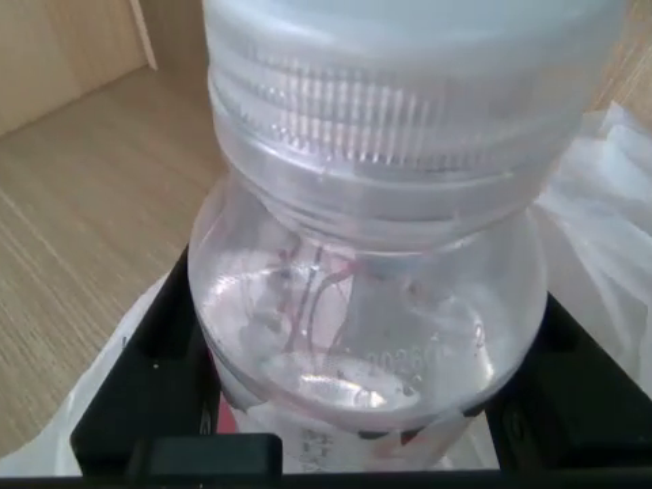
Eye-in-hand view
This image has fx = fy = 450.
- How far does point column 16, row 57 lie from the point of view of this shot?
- That's 35.5 cm.
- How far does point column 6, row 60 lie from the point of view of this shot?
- That's 35.0 cm.
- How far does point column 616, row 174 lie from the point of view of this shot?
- That's 24.6 cm.
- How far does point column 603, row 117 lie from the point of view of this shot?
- That's 23.6 cm.
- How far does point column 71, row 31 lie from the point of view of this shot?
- That's 36.5 cm.
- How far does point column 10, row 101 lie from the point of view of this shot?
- That's 33.4 cm.
